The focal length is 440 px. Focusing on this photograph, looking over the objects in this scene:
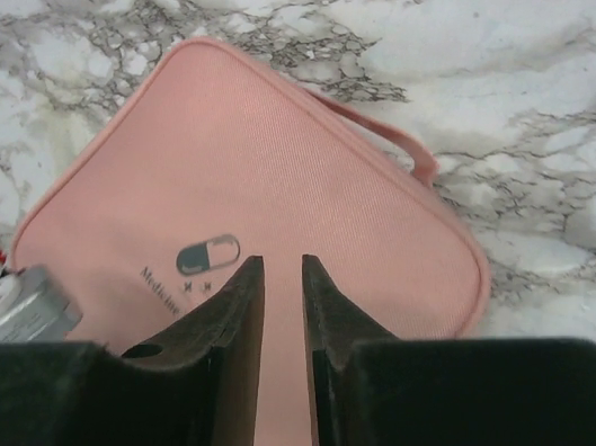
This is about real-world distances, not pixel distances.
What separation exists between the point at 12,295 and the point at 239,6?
1.022ft

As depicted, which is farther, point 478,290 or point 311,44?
point 311,44

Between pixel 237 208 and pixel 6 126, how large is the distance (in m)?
0.350

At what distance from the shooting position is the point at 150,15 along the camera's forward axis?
16.41 inches

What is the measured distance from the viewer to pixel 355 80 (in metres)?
0.348

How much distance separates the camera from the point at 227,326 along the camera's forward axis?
8.8 cm

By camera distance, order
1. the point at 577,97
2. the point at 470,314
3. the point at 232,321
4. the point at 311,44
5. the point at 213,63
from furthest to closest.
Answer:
the point at 311,44
the point at 577,97
the point at 213,63
the point at 470,314
the point at 232,321

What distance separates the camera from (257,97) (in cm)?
25.9

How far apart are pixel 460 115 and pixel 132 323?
0.864ft

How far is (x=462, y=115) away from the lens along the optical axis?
0.320 meters

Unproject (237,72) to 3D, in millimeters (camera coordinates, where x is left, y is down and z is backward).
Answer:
(37, -91, -265)

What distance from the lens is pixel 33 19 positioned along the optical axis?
463 mm

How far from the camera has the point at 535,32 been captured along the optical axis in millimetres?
311

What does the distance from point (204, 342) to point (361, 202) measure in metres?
0.165

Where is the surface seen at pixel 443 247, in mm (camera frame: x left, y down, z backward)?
(-72, 12, -220)

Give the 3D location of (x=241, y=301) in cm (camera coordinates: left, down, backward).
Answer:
(1.3, 1.8, -10.2)

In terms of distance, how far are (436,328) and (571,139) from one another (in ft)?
0.590

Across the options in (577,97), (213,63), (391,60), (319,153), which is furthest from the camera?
(391,60)

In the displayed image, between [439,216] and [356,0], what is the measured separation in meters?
0.225

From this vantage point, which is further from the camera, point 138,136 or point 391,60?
point 391,60

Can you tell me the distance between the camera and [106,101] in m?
0.419

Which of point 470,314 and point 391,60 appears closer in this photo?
point 470,314

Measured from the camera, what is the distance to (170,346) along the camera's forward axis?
7.6cm
